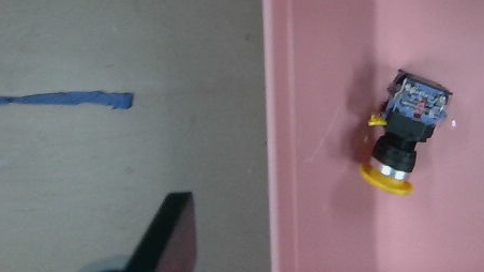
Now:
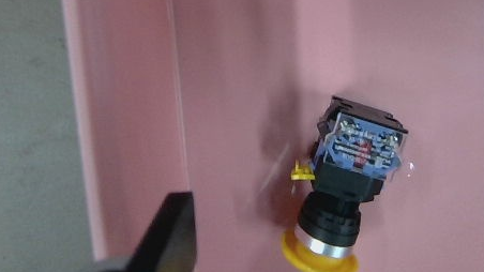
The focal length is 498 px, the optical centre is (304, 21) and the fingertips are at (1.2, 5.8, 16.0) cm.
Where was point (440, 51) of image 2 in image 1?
[478, 40]
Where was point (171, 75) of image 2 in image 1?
[288, 50]
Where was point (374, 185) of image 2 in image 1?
[427, 130]
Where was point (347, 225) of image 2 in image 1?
[408, 157]
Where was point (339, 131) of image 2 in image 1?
[405, 91]
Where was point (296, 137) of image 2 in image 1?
[371, 98]
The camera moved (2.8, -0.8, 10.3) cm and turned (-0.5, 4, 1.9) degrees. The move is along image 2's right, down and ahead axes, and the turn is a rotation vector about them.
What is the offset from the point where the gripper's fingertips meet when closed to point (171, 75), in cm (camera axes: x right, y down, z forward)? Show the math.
In image 1: (288, 50)
Lens distortion: small
With the camera's turn undone = (288, 50) rotated by (0.5, -4, -1.9) degrees = (254, 47)
Disparity in x = 254 − 171 = 83 px
Pixels from centre = 254 − 304 = -50 px
Depth = (focal length × move right − pixels from centre × move ahead) / disparity = (498 × 2.8 − (-50) × 10.3) / 83 = (1394.4 − (-515)) / 83 = 1909.4 / 83 = 23.0 cm
Right of the camera = (x − centre x) × depth / focal length = (171 − 304) × 23.0 / 498 = -6.1 cm
Down from the camera = (y − centre y) × depth / focal length = (75 − 21) × 23.0 / 498 = 2.5 cm
From the fingertips = (right, down, depth) − fingertips = (-6.1, 2.5, 23.0) − (1.2, 5.8, 16.0) = (-7.3, -3.3, 7.0) cm
Between the fingers? no
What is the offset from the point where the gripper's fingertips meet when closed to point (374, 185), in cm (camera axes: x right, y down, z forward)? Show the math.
In image 1: (427, 130)
Lens distortion: small
With the camera's turn undone = (427, 130) rotated by (0.5, -4, -1.9) degrees = (394, 120)
Disparity in y = 120 − 185 = -65 px
Pixels from centre = 120 − 21 = 99 px
Depth = (focal length × move down − pixels from centre × move ahead) / disparity = (498 × (-0.8) − 99 × 10.3) / (-65) = (-398.4 − 1019.7) / (-65) = -1418.1 / (-65) = 21.8 cm
Right of the camera = (x − centre x) × depth / focal length = (374 − 304) × 21.8 / 498 = 3.1 cm
Down from the camera = (y − centre y) × depth / focal length = (185 − 21) × 21.8 / 498 = 7.2 cm
From the fingertips = (right, down, depth) − fingertips = (3.1, 7.2, 21.8) − (1.2, 5.8, 16.0) = (1.9, 1.4, 5.8) cm
Between the fingers? no
